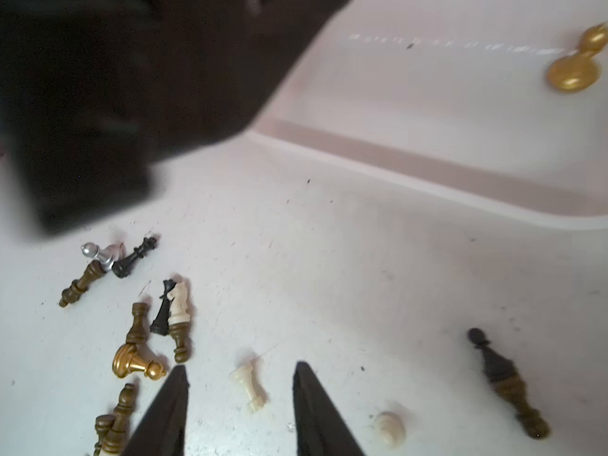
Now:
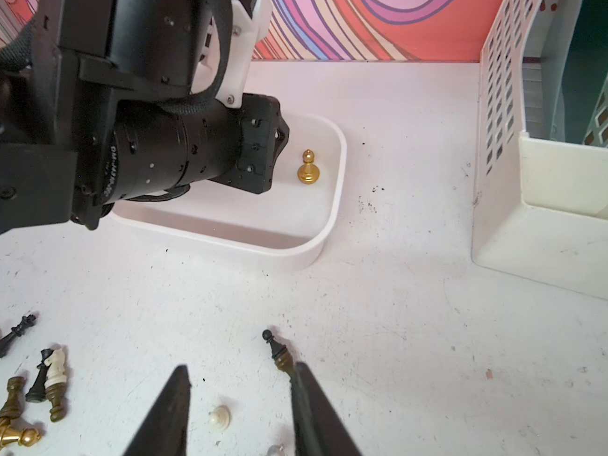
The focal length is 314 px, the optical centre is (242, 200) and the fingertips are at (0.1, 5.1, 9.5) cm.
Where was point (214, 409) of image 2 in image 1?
[379, 413]
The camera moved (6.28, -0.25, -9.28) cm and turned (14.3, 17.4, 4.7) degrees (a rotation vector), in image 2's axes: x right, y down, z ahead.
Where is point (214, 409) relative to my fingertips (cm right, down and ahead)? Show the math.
Match in image 1: (379, 413)
Lens distortion: small
With the camera's turn undone = (379, 413) rotated by (-14.3, -17.4, -4.7) degrees = (315, 511)
Shift in y = 511 − 409 = 102 px
Pixels from centre = 511 − 200 = 311 px
Depth = (focal length × move down − pixels from centre × move ahead) / shift = (314 × (-0.25) − 311 × (-9.28)) / 102 = (-78.5 − (-2886.08)) / 102 = 2807.58 / 102 = 27.5 cm
Right of the camera ≈ -2.4 cm
Down from the camera ≈ 17.1 cm
Offset = (right, down, depth) − fingertips = (-2.4, 17.1, 27.5) − (0.1, 5.1, 9.5) = (-2.5, 12.0, 18.0) cm
If I closed now, would that point be between the fingertips? no
